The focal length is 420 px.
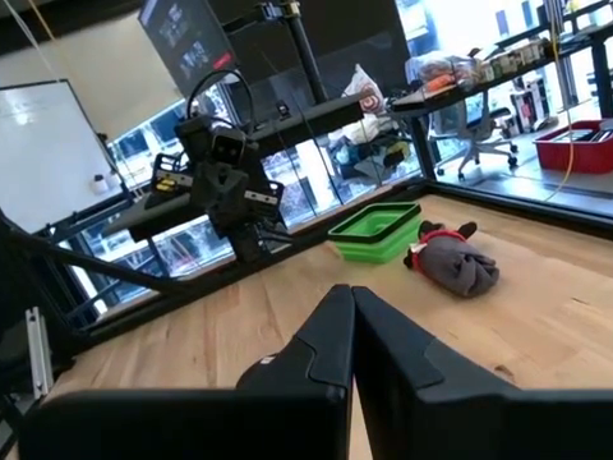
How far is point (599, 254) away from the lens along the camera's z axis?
0.41 m

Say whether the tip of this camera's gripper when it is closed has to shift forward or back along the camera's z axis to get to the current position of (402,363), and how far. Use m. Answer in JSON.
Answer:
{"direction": "back", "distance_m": 0.044}

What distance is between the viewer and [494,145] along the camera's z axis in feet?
11.24

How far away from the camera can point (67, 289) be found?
2888 millimetres

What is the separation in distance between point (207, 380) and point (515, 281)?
362 mm

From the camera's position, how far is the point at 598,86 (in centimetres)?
276.0

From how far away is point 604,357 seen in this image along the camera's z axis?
0.30 meters

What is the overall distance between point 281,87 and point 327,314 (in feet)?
11.31

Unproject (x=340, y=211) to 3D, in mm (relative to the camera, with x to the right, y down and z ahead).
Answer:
(75, -40, 905)

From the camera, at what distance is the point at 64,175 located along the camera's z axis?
276.5 cm

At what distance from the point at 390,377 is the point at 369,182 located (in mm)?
3195

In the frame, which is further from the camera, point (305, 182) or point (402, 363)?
point (305, 182)

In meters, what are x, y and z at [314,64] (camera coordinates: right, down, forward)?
(0.031, -0.605, 1.505)

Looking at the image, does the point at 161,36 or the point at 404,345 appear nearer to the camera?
the point at 404,345

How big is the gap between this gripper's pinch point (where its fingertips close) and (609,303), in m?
0.34

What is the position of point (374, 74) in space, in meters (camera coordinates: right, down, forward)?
(0.580, -1.312, 3.471)

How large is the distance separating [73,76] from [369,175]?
2.32 metres

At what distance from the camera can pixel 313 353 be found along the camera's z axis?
0.222ft

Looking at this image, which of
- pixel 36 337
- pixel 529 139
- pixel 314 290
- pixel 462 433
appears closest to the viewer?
pixel 462 433

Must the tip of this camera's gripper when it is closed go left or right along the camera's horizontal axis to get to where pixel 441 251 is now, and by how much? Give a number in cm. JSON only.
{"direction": "right", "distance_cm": 13.4}

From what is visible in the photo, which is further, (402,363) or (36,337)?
(36,337)

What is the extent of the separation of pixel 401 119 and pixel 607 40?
121.5 centimetres

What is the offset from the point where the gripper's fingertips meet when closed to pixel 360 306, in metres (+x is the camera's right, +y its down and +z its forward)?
(0.000, -0.002, -0.018)

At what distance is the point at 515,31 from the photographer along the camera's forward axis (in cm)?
385.6

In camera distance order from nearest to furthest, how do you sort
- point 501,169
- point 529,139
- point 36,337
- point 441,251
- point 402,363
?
1. point 402,363
2. point 441,251
3. point 36,337
4. point 501,169
5. point 529,139

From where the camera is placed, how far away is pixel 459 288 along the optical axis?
426 mm

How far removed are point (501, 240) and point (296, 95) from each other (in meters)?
3.07
